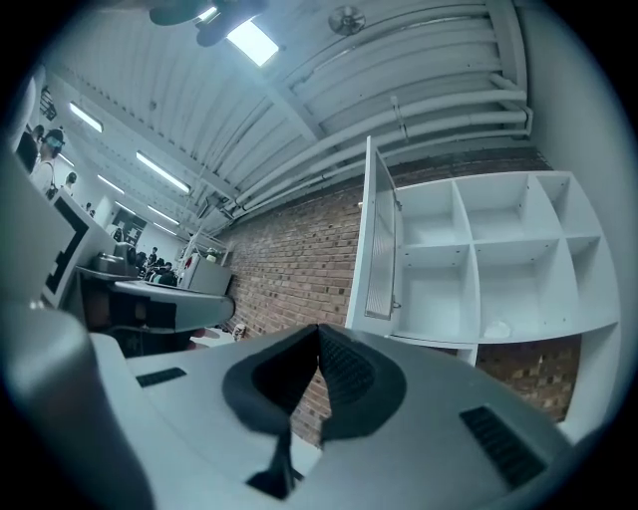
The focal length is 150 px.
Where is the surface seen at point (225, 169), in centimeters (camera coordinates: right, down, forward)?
(-148.0, -134.4, 201.3)

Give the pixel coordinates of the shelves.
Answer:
(487,249)

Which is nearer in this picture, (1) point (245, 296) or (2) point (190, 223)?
(1) point (245, 296)

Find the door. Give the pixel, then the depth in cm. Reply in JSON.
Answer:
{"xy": [379, 239], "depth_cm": 37.1}

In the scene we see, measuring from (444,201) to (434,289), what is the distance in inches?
16.68

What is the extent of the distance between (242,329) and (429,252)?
5.263ft

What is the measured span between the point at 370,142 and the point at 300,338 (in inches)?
23.31

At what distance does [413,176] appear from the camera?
941 mm

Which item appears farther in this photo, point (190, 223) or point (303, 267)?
point (190, 223)

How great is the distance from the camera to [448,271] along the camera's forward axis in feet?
1.79

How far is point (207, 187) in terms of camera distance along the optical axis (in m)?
2.50

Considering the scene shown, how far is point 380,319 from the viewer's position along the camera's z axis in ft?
1.14

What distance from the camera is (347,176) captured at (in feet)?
4.52

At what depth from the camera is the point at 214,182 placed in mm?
2151

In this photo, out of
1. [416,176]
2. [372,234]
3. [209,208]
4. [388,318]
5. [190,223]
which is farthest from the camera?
[190,223]

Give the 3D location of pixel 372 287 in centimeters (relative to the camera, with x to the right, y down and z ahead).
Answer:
(12.0, 7.5, 31.4)

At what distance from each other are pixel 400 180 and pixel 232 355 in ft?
4.28

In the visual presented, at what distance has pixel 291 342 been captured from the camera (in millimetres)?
81

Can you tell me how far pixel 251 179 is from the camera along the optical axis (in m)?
2.15
